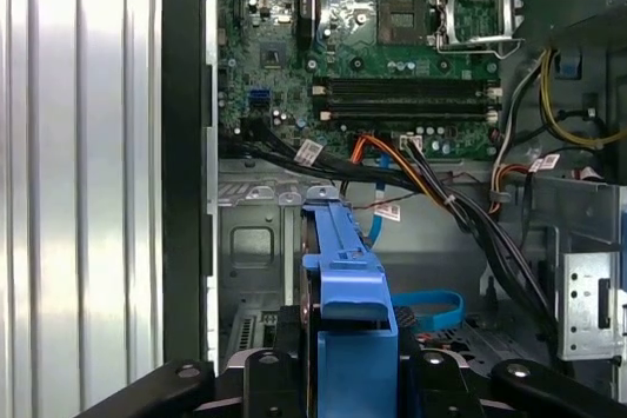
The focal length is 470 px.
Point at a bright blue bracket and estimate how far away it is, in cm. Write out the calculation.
Position in the image: (358, 353)
Opposite edges: (322, 316), (392, 309)
Size in the image = √((392 - 322)² + (316 - 309)²) = 70 px
Physical size ≈ 1.7 cm
Distance from the camera = focal length × physical size / size in the image = 470 × 1.7 / 70 = 11.4 cm
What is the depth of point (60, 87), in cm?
39.7
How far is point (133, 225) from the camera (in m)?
0.401
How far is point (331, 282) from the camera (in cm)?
11.8
